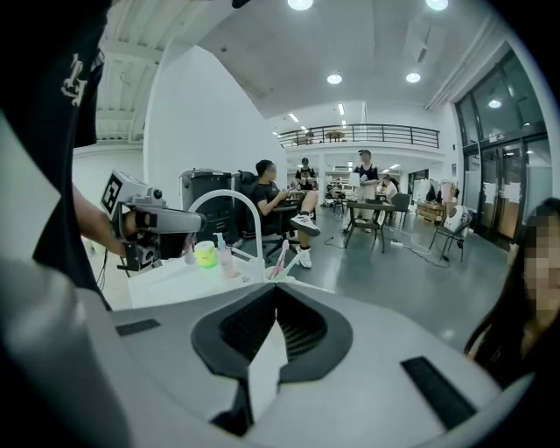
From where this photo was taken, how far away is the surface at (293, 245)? Approximately 1.63 meters
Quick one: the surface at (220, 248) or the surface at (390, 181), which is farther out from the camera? The surface at (390, 181)
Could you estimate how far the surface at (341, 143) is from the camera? Approximately 4.66 meters
